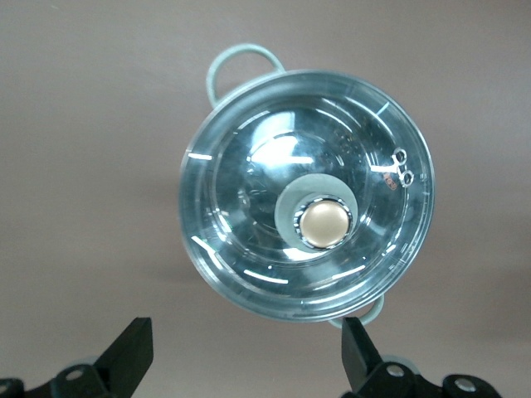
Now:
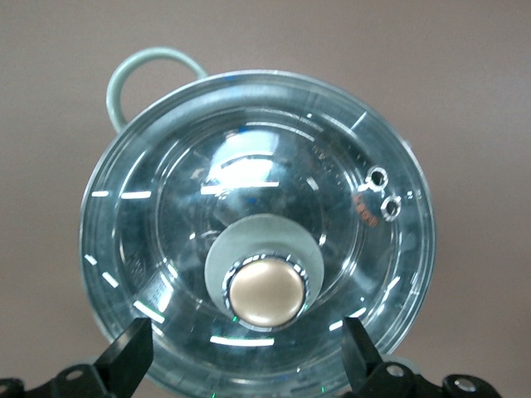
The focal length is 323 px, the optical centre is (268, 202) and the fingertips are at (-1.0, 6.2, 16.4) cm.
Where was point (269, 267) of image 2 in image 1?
[327, 206]
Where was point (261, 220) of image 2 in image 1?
[318, 177]
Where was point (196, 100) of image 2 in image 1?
[271, 87]
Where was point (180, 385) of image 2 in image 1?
[228, 292]
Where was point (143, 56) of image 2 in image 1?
[240, 50]
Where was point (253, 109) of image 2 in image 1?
[305, 96]
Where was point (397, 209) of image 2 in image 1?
[410, 179]
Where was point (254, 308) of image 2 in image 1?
[316, 233]
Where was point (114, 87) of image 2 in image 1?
[215, 72]
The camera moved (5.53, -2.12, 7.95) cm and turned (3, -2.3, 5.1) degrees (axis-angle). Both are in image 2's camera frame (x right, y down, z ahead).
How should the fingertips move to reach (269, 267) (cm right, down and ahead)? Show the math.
Match in image 1: (327, 206)
Lens distortion: small
With the camera's turn undone = (327, 206) rotated by (-3, 2.3, -5.1) degrees = (341, 217)
Parallax in x = 341 - 269 = 72 px
Pixels from centre = 341 - 268 = 73 px
Depth = (focal length * move right - pixels from centre * move ahead) / parallax = (323 * 5.53 - 73 * 7.95) / 72 = (1786.19 - 580.35) / 72 = 1205.84 / 72 = 16.7 cm
Right of the camera = (x - centre x) * depth / focal length = (269 - 268) * 16.7 / 323 = 0.1 cm
Down from the camera = (y - centre y) * depth / focal length = (267 - 202) * 16.7 / 323 = 3.4 cm
Offset = (right, down, depth) - fingertips = (0.1, 3.4, 16.7) - (-1.0, 6.2, 16.4) = (1.1, -2.8, 0.3) cm
Between the fingers? no
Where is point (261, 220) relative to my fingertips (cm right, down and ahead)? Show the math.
Match in image 1: (318, 177)
Lens distortion: small
With the camera's turn undone = (318, 177) rotated by (-3, 2.3, -5.1) degrees = (329, 189)
Parallax in x = 329 - 261 = 68 px
Pixels from centre = 329 - 268 = 61 px
Depth = (focal length * move right - pixels from centre * move ahead) / parallax = (323 * 5.53 - 61 * 7.95) / 68 = (1786.19 - 484.95) / 68 = 1301.24 / 68 = 19.1 cm
Right of the camera = (x - centre x) * depth / focal length = (261 - 268) * 19.1 / 323 = -0.4 cm
Down from the camera = (y - centre y) * depth / focal length = (220 - 202) * 19.1 / 323 = 1.1 cm
Offset = (right, down, depth) - fingertips = (-0.4, 1.1, 19.1) - (-1.0, 6.2, 16.4) = (0.6, -5.1, 2.7) cm
Between the fingers? no
